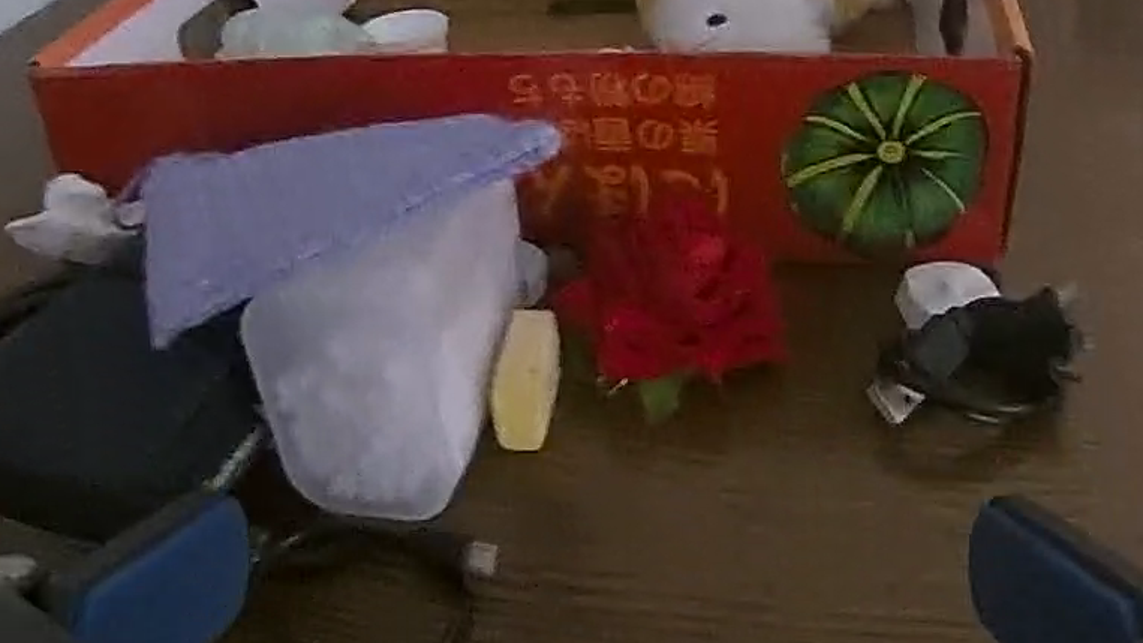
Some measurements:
Sweeping your eyes left to right across the picture, which one do you see second, the red flower at (679, 305) or the dark pouch?
the red flower

Quick one: tapping the dark pouch to move it farther from the red flower at (679, 305). right or left side, as seen in the image?
right

